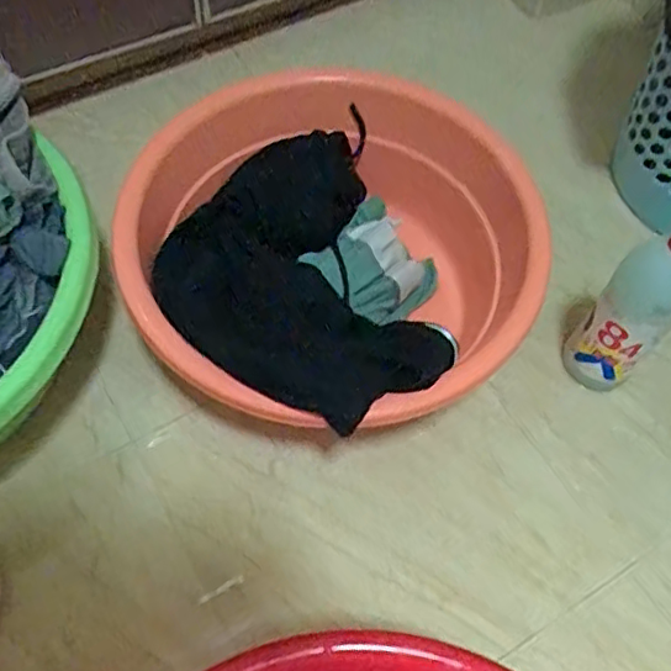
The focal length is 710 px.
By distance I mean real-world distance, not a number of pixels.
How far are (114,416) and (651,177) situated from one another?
0.548 meters

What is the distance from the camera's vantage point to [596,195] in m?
0.747

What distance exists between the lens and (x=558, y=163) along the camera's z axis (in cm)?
80.1

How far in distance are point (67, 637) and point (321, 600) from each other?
0.633 ft

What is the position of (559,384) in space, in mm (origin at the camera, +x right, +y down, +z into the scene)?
(201, 44, 640)

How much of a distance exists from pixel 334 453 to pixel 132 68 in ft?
1.582

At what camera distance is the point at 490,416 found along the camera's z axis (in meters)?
0.617

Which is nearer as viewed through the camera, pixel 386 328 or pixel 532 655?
pixel 532 655

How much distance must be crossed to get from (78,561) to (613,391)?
474mm

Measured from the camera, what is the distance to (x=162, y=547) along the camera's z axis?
22.26 inches

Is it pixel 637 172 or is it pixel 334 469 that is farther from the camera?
pixel 637 172

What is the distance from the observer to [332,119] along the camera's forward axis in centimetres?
65.3

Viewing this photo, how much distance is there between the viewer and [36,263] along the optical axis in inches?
21.57

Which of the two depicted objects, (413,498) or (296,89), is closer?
(413,498)

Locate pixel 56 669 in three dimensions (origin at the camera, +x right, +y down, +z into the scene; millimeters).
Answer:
(-206, 246, 524)

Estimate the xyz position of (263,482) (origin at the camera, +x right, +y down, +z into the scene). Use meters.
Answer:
(-0.060, 0.122, 0.586)

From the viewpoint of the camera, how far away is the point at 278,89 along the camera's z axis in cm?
64.0

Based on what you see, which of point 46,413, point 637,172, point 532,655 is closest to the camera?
point 532,655

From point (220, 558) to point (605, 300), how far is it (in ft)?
1.208

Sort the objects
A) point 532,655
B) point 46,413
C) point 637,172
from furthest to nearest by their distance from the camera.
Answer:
1. point 637,172
2. point 46,413
3. point 532,655

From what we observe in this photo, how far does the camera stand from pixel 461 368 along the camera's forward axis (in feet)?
1.669

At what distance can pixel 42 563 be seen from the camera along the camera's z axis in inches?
21.58

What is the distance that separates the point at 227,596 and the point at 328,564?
83mm
